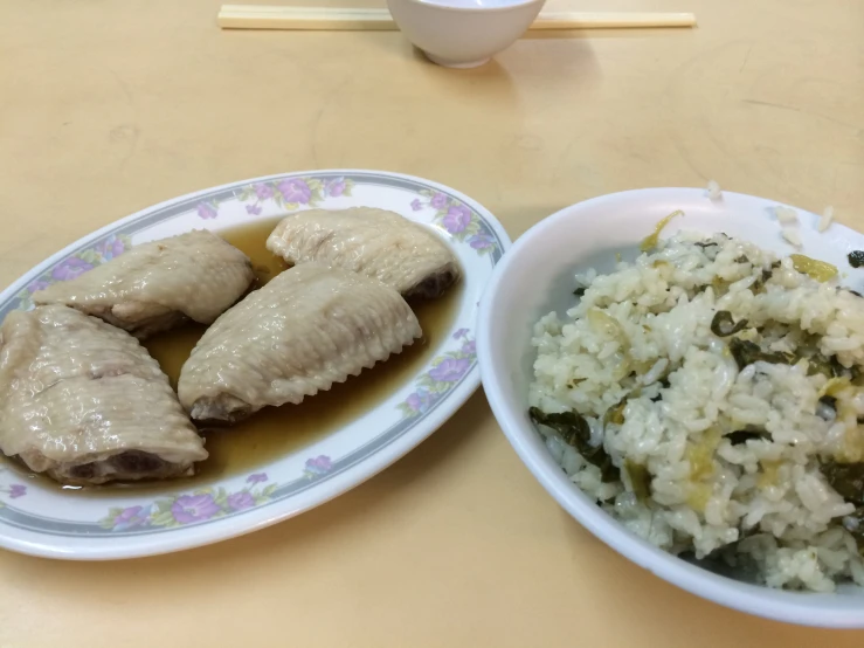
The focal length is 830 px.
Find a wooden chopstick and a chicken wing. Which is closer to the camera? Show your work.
Wooden chopstick: pixel (385, 19), depth ~ 45.6 cm
Chicken wing: pixel (292, 342), depth ~ 27.7 cm
Comparison: 27.7 < 45.6
Answer: chicken wing
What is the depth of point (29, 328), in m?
0.27
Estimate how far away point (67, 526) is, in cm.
22.9
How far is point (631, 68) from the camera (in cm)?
43.4
